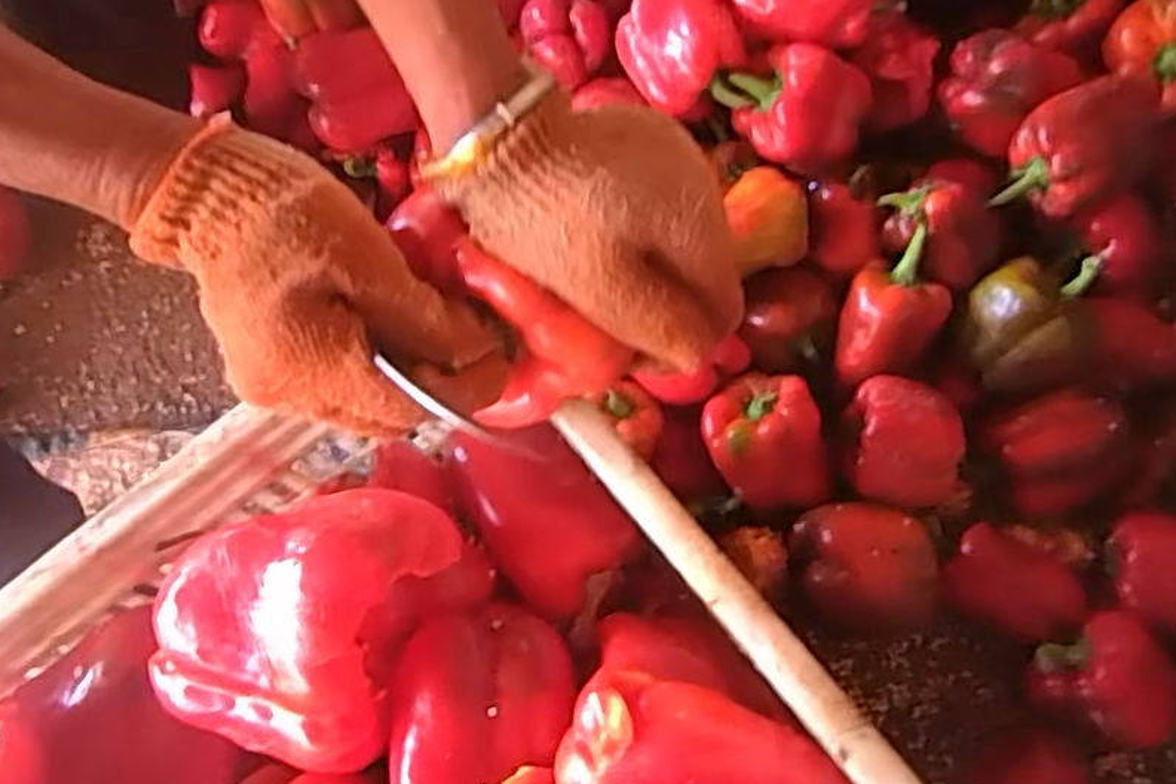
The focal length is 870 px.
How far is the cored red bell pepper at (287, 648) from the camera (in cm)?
39.2
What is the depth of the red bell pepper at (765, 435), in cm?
67.4
